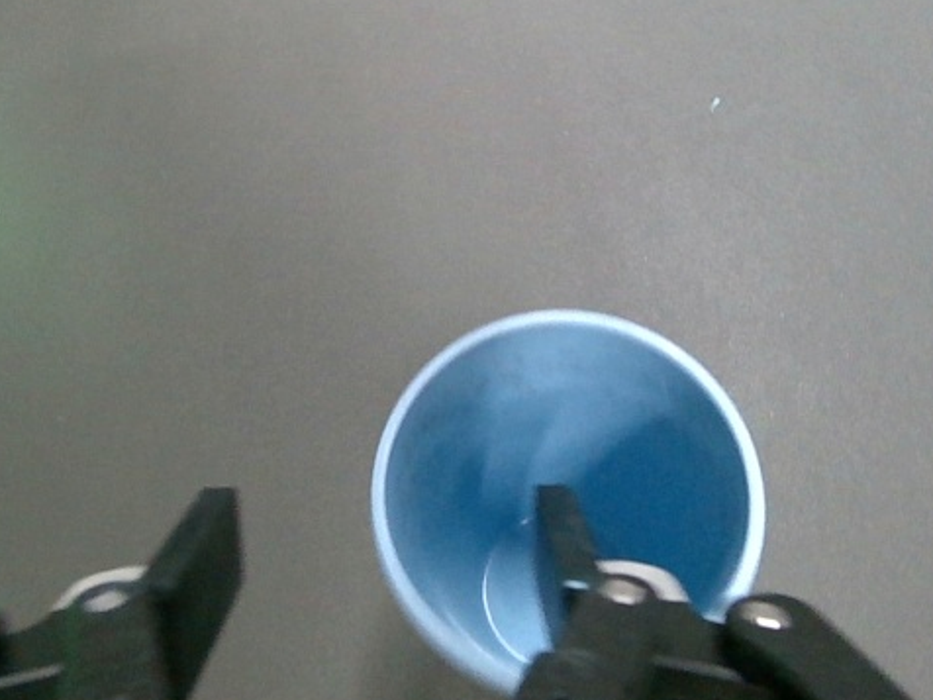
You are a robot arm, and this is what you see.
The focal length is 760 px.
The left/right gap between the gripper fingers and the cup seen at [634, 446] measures 6 cm right.
